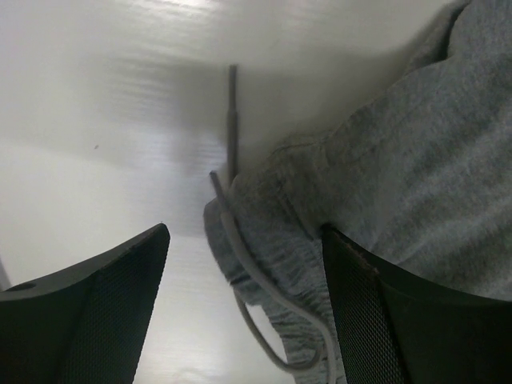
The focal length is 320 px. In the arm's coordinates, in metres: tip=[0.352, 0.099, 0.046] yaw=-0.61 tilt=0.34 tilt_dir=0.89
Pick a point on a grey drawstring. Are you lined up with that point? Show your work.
Grey drawstring: at (238, 247)
Going straight down, the gripper lands at: (243, 223)
Gap right in the image ≈ -0.002 m
Gap up in the image ≈ -0.011 m
Image right, in the arm's axes = (cos(yaw), sin(yaw)) = (cos(-0.61), sin(-0.61)) = (0.820, -0.573)
Image up, in the arm's axes = (-sin(yaw), cos(yaw)) = (0.573, 0.820)
Move = gap right × image right + gap up × image up = -0.002 × (0.820, -0.573) + (-0.011) × (0.573, 0.820) = (-0.008, -0.008) m
New position = tip + move = (0.352, 0.099) + (-0.008, -0.008) = (0.344, 0.091) m
Length of the move = √((-0.008)² + (-0.008)²) = 0.011 m
Lined up (within 0.02 m)? 0.011 < 0.02, so yes
